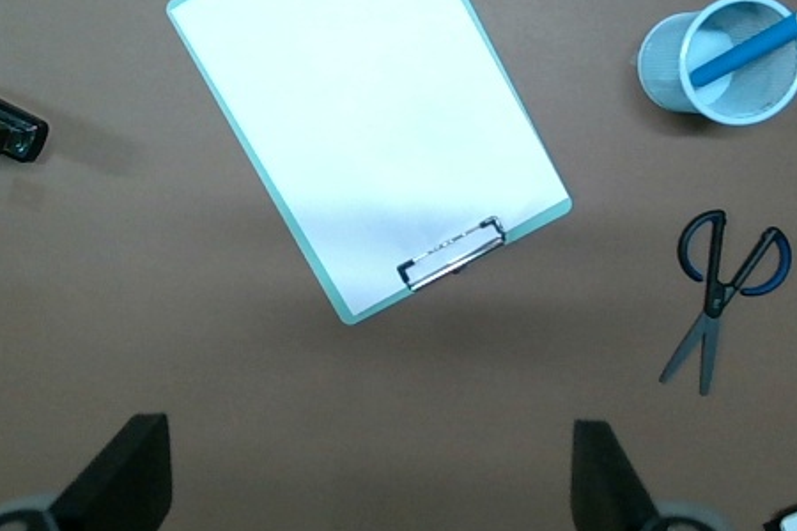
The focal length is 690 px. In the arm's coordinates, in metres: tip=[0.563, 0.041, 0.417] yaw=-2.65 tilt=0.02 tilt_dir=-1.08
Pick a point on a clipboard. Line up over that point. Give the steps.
Clipboard: at (340, 50)
Going straight down, the gripper lands at: (404, 210)
Error right in the image ≈ -0.051 m
Error up in the image ≈ 0.134 m
Image right, in the arm's axes = (cos(yaw), sin(yaw)) = (cos(-2.65), sin(-2.65)) = (-0.882, -0.472)
Image up, in the arm's axes = (-sin(yaw), cos(yaw)) = (0.472, -0.882)
Move = error right × image right + error up × image up = -0.051 × (-0.882, -0.472) + 0.134 × (0.472, -0.882) = (0.108, -0.094) m
Goal = tip + move = (0.563, 0.041) + (0.108, -0.094) = (0.671, -0.053) m
Length of the move = √(0.108² + (-0.094)²) = 0.143 m
Lined up before moving (within 0.02 m)? 0.143 ≥ 0.02, so no
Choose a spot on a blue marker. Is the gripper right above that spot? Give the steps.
Blue marker: at (794, 25)
Going straight down, the gripper lands at: (404, 210)
Error right in the image ≈ 0.263 m
Error up in the image ≈ 0.137 m
Image right, in the arm's axes = (cos(yaw), sin(yaw)) = (cos(-2.65), sin(-2.65)) = (-0.882, -0.472)
Image up, in the arm's axes = (-sin(yaw), cos(yaw)) = (0.472, -0.882)
Move = error right × image right + error up × image up = 0.263 × (-0.882, -0.472) + 0.137 × (0.472, -0.882) = (-0.167, -0.245) m
Goal = tip + move = (0.563, 0.041) + (-0.167, -0.245) = (0.396, -0.204) m
Length of the move = √((-0.167)² + (-0.245)²) = 0.297 m
Lined up (within 0.02 m)? 0.297 ≥ 0.02, so no
